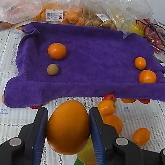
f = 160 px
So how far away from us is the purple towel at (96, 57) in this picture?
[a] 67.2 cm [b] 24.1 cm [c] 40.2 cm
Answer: [c]
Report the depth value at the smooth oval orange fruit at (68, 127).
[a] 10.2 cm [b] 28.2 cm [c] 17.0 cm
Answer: [a]
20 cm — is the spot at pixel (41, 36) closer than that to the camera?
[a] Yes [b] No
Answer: [b]
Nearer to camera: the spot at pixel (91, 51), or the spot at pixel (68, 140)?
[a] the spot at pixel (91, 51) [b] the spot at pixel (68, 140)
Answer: [b]
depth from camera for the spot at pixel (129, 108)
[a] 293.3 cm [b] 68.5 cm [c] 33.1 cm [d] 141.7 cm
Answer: [c]
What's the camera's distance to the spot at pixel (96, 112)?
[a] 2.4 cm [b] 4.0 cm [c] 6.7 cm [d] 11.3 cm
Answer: [d]
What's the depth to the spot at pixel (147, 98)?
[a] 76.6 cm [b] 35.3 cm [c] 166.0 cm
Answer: [b]
